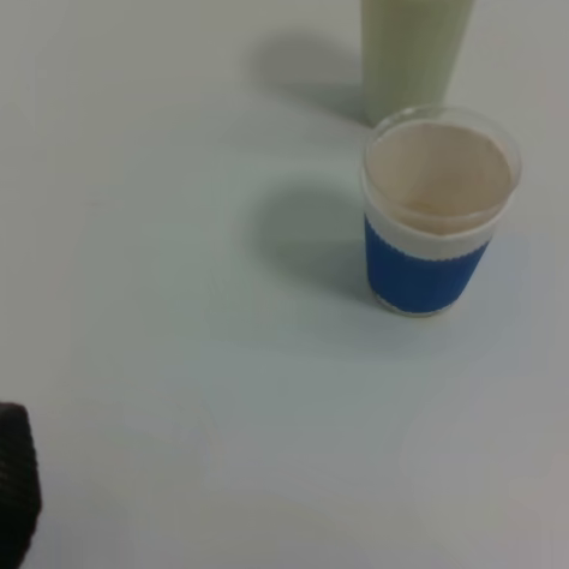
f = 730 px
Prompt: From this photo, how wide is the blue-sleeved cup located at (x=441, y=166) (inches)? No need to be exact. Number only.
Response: 3

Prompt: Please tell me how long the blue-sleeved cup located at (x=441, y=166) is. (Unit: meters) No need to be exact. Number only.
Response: 0.11

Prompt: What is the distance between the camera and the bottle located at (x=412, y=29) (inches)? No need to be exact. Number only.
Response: 16

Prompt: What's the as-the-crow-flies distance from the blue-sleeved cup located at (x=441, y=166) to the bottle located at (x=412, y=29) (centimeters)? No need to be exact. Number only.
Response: 9

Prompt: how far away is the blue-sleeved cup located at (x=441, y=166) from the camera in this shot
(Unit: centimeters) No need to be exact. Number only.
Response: 38

